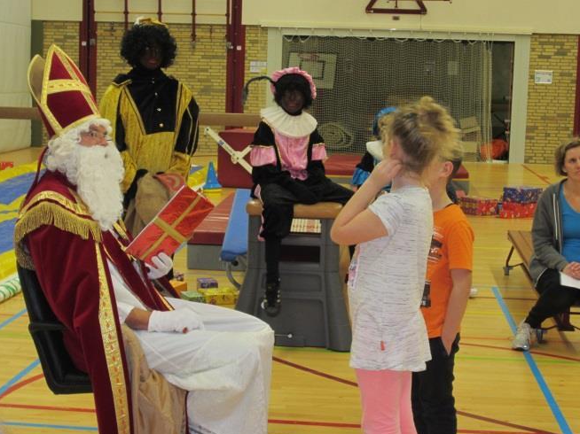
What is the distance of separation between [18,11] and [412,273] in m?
16.1

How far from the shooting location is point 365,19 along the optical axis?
1762 centimetres

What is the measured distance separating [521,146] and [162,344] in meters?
15.6

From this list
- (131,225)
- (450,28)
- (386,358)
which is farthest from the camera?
(450,28)

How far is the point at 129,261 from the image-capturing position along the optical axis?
3.50m

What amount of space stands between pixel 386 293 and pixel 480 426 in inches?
64.3

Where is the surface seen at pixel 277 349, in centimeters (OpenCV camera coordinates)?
(-8, 78, 543)

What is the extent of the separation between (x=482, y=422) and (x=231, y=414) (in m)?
1.55

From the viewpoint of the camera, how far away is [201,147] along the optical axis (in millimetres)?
18226

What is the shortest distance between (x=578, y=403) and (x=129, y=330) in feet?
8.16

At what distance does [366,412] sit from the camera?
295 centimetres

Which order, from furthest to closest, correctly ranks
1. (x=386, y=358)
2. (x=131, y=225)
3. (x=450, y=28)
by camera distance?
1. (x=450, y=28)
2. (x=131, y=225)
3. (x=386, y=358)

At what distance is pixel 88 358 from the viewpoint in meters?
3.11

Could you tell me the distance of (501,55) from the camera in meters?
17.9

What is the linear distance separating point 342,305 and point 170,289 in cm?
167

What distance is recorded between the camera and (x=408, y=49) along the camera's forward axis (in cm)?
1786

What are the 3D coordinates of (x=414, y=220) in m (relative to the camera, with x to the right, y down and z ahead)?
(0.39, 0.01, 2.90)

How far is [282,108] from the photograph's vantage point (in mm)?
5459

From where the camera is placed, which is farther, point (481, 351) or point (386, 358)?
point (481, 351)

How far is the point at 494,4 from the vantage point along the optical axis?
1742 cm

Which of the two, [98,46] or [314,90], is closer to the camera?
[314,90]

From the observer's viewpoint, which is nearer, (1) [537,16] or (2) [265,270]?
(2) [265,270]

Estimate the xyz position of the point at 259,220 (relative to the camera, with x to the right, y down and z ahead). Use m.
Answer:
(-0.18, 0.02, 5.41)
